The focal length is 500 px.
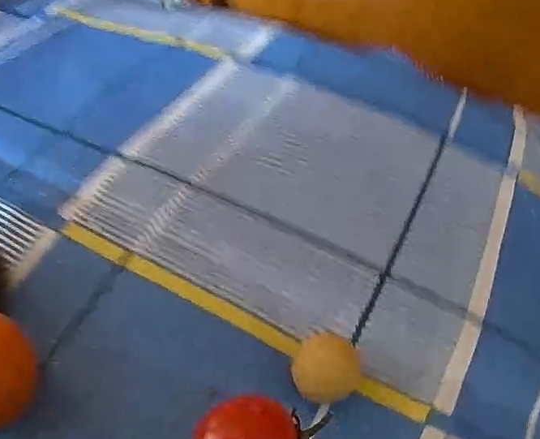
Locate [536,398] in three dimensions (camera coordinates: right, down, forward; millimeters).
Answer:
(108, 65, 169)

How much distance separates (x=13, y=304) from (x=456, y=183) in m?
0.213

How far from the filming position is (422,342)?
181mm

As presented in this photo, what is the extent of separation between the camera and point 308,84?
0.286 metres

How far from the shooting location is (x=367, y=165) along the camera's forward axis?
244mm

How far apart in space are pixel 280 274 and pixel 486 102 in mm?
206

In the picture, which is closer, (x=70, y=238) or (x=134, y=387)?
(x=134, y=387)

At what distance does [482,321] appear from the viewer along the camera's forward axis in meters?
0.190

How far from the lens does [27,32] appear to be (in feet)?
1.051

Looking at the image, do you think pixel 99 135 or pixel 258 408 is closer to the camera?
pixel 258 408

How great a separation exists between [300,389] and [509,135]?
0.690ft

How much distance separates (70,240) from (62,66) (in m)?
0.144

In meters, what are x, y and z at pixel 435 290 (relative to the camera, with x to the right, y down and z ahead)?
(0.069, 0.027, 0.199)

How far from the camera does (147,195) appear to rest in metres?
0.218

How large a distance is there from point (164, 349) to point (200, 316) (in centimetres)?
1.9

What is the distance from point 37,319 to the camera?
17.4 cm

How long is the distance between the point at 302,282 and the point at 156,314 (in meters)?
0.058

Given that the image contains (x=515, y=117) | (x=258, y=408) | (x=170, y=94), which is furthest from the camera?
(x=515, y=117)

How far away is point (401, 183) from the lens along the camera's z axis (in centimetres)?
23.9

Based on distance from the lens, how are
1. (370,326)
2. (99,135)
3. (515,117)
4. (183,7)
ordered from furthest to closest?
(183,7) > (515,117) > (99,135) > (370,326)

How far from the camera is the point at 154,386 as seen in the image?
0.529ft

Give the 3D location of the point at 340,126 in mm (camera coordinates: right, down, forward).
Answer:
(37, -50, 262)

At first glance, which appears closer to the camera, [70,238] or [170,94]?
[70,238]
